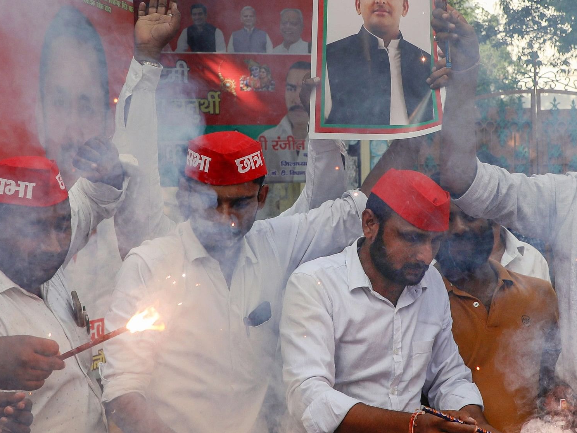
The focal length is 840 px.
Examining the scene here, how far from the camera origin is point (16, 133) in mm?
5039

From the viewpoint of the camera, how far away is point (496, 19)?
1766 centimetres

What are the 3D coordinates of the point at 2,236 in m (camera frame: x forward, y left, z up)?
(2.95, 0.98, -0.07)

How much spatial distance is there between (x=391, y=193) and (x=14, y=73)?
3034mm

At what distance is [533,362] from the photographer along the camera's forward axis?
334 cm

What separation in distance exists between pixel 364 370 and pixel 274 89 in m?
5.38

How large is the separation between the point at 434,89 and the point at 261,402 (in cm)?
134

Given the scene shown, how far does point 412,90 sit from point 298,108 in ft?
15.1

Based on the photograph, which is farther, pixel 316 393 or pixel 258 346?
pixel 258 346

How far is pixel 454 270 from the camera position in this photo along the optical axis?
351 cm

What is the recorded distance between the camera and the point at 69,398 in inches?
117

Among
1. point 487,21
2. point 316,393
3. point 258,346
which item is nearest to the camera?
point 316,393

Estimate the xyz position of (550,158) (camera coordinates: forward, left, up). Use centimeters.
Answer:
(980, -311, 68)

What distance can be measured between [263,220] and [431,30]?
1032mm

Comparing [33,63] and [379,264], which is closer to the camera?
[379,264]

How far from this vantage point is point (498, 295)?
11.1 feet

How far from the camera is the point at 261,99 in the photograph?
7.96 m

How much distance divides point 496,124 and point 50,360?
845 centimetres

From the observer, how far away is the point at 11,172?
292 centimetres

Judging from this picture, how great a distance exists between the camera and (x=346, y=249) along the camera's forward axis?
3064 mm

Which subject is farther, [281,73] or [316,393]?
[281,73]

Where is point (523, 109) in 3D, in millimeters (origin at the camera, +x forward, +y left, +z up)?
(10037, -2854, 1295)

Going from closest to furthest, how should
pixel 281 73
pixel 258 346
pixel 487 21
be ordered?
pixel 258 346
pixel 281 73
pixel 487 21
